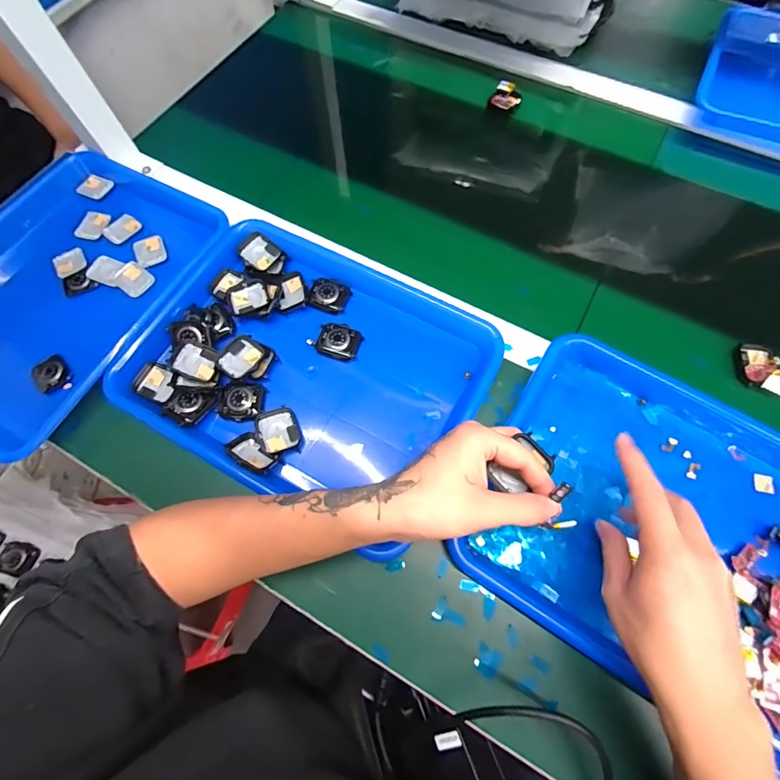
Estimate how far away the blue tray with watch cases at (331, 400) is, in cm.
39.9
